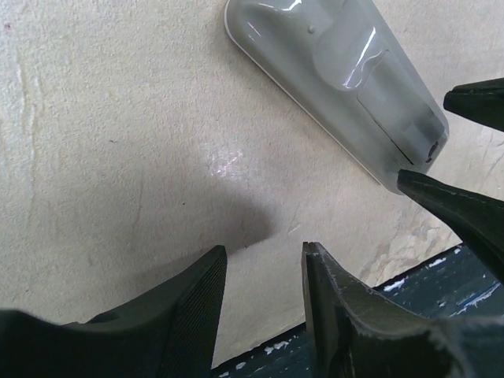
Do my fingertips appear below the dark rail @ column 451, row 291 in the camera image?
no

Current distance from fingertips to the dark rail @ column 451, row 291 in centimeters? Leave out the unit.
20.2

